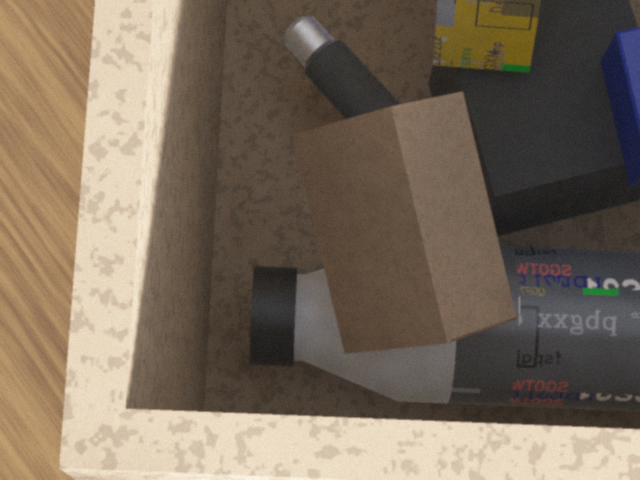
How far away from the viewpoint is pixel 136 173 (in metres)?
0.291

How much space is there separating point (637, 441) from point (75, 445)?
9.9 centimetres

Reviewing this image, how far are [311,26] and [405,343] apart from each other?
121 mm

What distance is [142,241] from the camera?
298 millimetres

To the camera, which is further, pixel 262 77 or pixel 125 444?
pixel 262 77

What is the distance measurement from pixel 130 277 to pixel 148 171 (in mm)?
26

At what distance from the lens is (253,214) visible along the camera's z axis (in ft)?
1.687

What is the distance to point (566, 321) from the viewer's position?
458 mm

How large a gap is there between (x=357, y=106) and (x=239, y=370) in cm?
9.1

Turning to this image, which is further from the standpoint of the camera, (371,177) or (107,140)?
(371,177)

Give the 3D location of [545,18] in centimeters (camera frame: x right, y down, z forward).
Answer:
(6.7, -6.6, 47.2)

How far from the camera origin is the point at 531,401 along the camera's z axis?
1.546 feet

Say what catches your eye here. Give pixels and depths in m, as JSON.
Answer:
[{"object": "bottle", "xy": [501, 365], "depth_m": 0.460}, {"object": "plug", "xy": [336, 70], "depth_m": 0.487}]

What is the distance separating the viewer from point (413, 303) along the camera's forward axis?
0.415 metres

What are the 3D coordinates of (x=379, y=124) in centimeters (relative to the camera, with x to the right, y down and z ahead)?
(1.5, -3.0, 41.1)

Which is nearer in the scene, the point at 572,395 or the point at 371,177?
the point at 371,177

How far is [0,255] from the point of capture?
0.513 meters

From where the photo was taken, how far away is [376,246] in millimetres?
422
